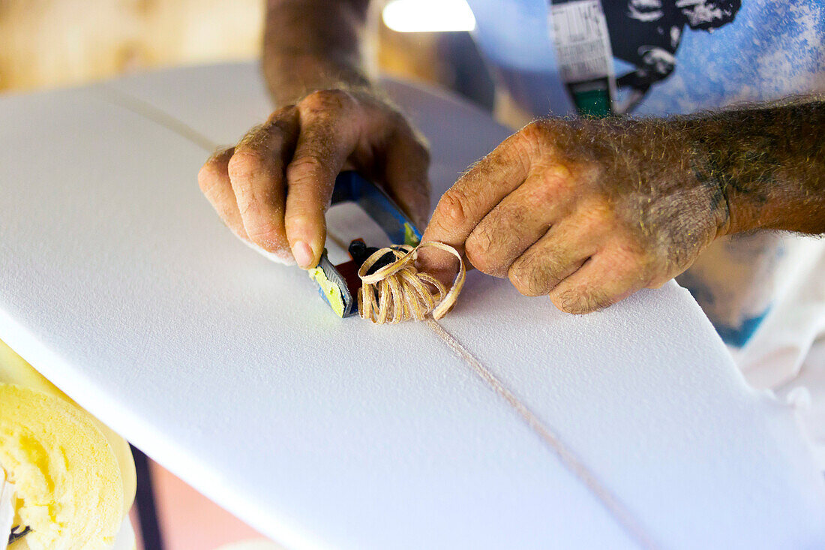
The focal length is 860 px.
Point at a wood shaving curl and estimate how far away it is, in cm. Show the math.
Location: (406, 287)
Edge pixels: (358, 293), (464, 278)
Size in the image = √((464 - 358)² + (293 - 278)²) = 107 px
Physical size ≈ 4.6 cm
Depth = focal length · physical size / size in the image = 860 · 4.6 / 107 = 37.0 cm
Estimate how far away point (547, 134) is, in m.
0.359
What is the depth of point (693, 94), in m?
0.514
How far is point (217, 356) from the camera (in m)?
0.355
